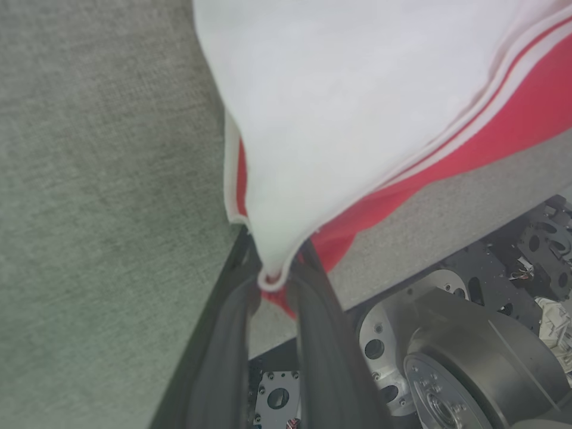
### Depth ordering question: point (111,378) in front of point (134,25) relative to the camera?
no

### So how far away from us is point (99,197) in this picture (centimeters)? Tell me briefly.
Around 8.2 cm.

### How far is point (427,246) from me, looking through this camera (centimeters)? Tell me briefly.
It's about 12.7 cm away.

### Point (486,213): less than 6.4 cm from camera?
no

